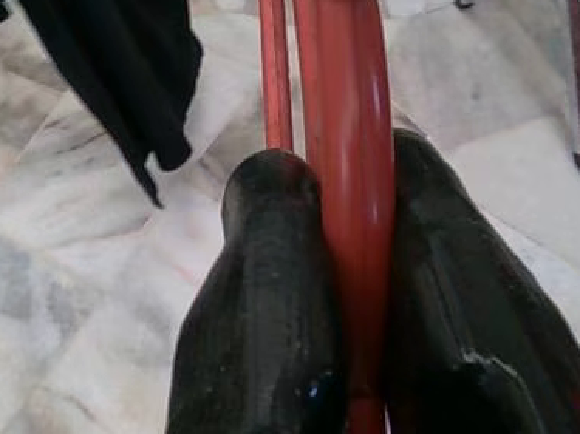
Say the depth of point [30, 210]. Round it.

99 centimeters

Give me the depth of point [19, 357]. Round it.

85 centimeters

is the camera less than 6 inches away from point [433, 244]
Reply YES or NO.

YES

